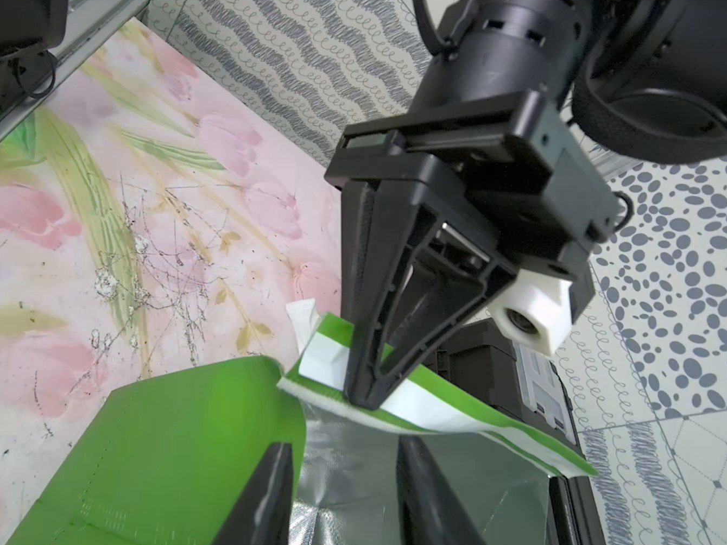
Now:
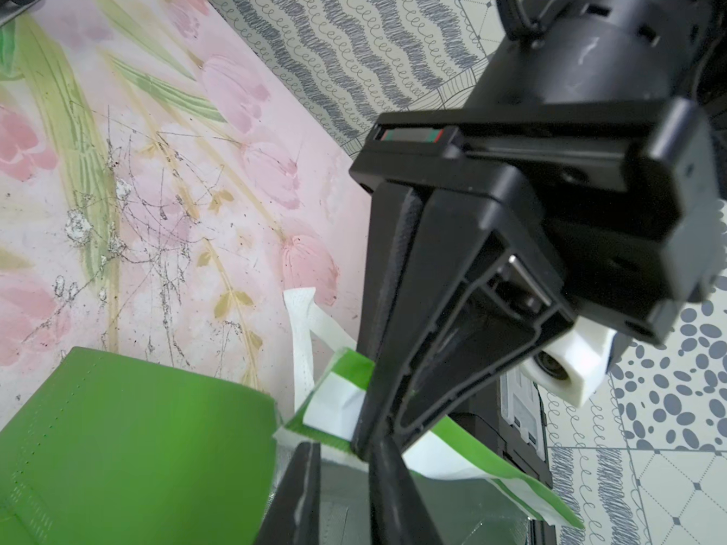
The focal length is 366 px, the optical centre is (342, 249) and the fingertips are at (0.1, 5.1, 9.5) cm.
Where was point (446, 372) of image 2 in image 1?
[417, 328]
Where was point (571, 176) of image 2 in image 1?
[478, 155]
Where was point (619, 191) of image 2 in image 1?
[510, 162]
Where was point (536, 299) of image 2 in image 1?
[477, 258]
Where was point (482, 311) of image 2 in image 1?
[441, 275]
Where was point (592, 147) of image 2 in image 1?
[486, 132]
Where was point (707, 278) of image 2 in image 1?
[602, 221]
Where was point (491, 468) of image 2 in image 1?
[481, 416]
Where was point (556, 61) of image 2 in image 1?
[467, 67]
